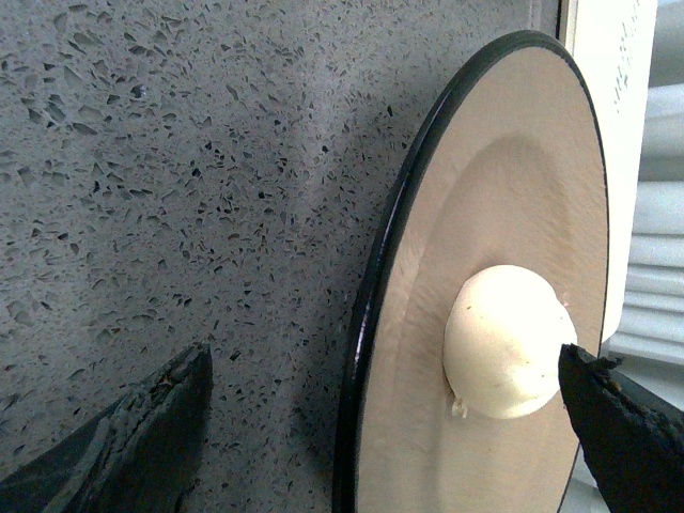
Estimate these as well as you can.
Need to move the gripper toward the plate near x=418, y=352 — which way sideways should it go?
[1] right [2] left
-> [1] right
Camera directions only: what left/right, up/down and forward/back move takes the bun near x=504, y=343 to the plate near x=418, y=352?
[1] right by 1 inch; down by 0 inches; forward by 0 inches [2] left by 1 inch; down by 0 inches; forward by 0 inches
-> [2] left by 1 inch; down by 0 inches; forward by 0 inches
